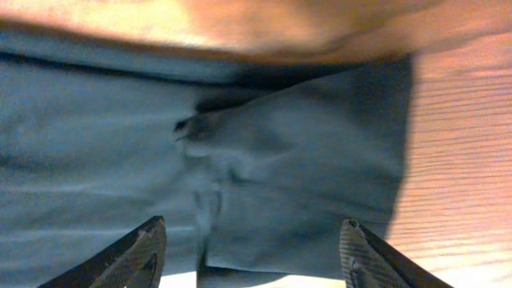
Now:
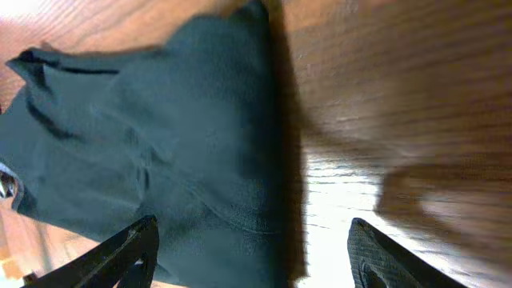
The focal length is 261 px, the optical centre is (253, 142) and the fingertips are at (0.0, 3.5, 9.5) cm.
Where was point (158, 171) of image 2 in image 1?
[239, 191]
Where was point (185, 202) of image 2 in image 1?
[288, 215]
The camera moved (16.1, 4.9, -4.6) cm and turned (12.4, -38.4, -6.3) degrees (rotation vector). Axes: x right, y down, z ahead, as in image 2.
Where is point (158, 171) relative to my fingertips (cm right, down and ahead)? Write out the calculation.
Same point in image 1: (239, 191)
Lens distortion: small
With the camera's turn undone = (239, 191) rotated by (-12.4, 38.4, 6.3) degrees = (434, 283)
Shift in x = 434 − 158 = 276 px
Pixels from centre = 434 − 253 = 181 px
Depth = (focal length × move right − pixels from centre × move ahead) ÷ shift = (261 × 16.1 − 181 × (-4.6)) ÷ 276 = (4202.1 − (-832.6)) ÷ 276 = 5034.7 ÷ 276 = 18.2 cm
Right of the camera = (x − centre x) × depth ÷ focal length = (158 − 253) × 18.2 ÷ 261 = -6.6 cm
Down from the camera = (y − centre y) × depth ÷ focal length = (171 − 142) × 18.2 ÷ 261 = 2.0 cm
From the fingertips = (right, down, depth) − fingertips = (-6.6, 2.0, 18.2) − (0.0, 3.5, 9.5) = (-6.6, -1.5, 8.7) cm
If I closed now, would that point be between the fingertips? no
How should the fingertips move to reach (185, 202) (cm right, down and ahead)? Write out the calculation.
Same point in image 1: (288, 215)
Lens distortion: small
With the camera's turn undone = (288, 215) rotated by (-12.4, 38.4, 6.3) degrees = (525, 352)
Shift in x = 525 − 185 = 340 px
Pixels from centre = 525 − 253 = 272 px
Depth = (focal length × move right − pixels from centre × move ahead) ÷ shift = (261 × 16.1 − 272 × (-4.6)) ÷ 340 = (4202.1 − (-1251.2)) ÷ 340 = 5453.3 ÷ 340 = 16.0 cm
Right of the camera = (x − centre x) × depth ÷ focal length = (185 − 253) × 16.0 ÷ 261 = -4.2 cm
Down from the camera = (y − centre y) × depth ÷ focal length = (202 − 142) × 16.0 ÷ 261 = 3.7 cm
From the fingertips = (right, down, depth) − fingertips = (-4.2, 3.7, 16.0) − (0.0, 3.5, 9.5) = (-4.2, 0.2, 6.5) cm
If I closed now, would that point be between the fingertips? no
